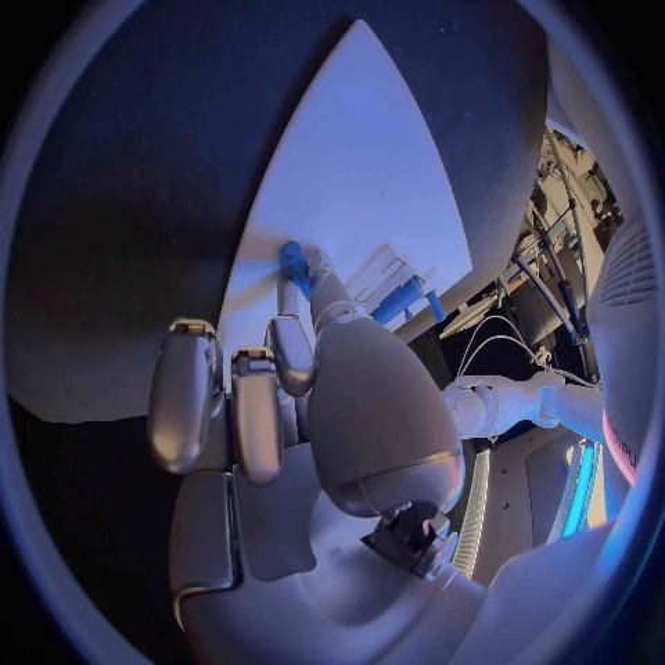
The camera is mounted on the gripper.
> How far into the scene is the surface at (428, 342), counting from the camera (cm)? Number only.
216.0
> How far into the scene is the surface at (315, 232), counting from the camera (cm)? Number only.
10.8
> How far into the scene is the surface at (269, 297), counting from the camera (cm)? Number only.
14.2
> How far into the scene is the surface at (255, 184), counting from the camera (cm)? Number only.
7.4
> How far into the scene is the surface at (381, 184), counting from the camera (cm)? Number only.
9.5
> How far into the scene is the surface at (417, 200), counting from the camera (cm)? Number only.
11.4
